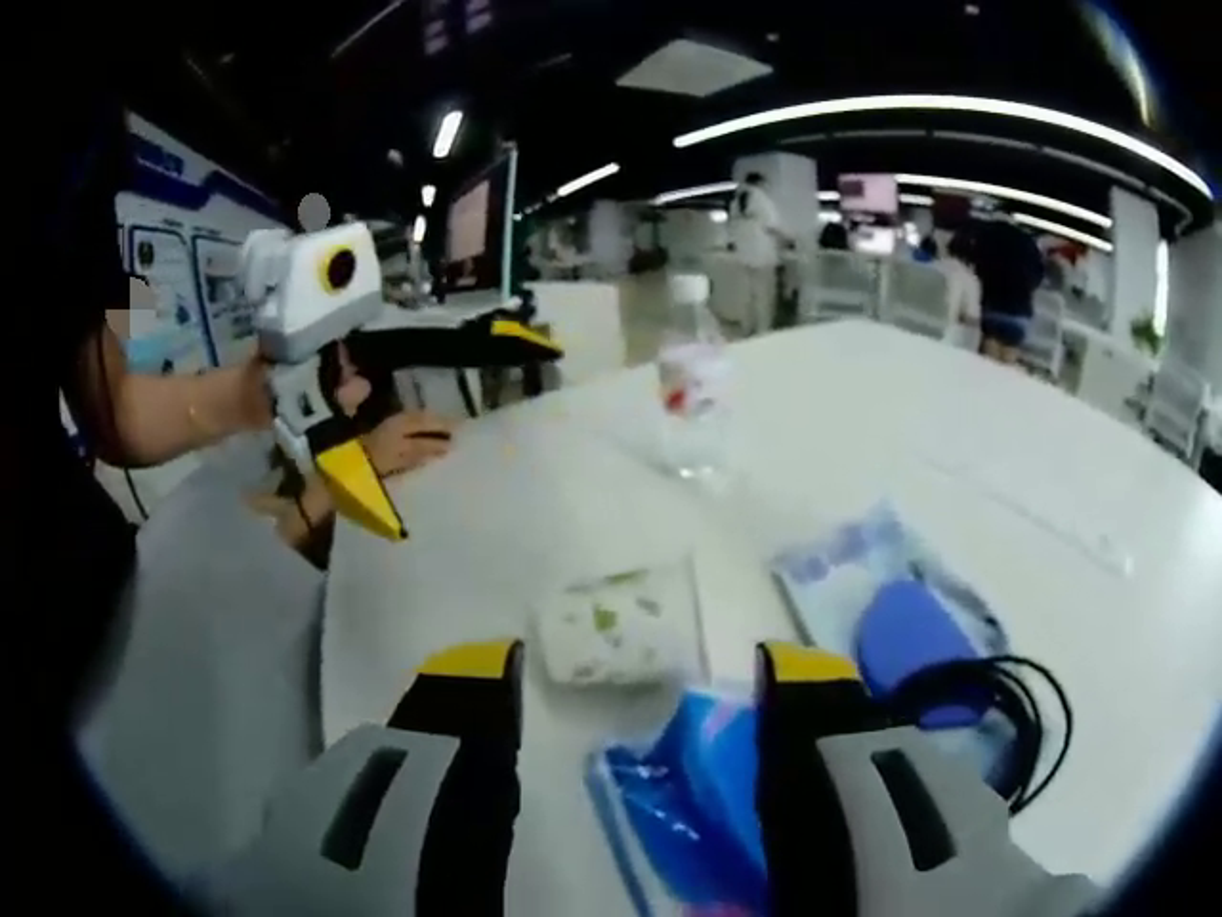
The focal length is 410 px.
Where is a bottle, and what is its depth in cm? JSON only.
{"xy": [694, 362], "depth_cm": 30.7}
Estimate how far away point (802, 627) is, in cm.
21.5
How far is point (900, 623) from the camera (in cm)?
18.8
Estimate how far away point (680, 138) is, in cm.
375.7
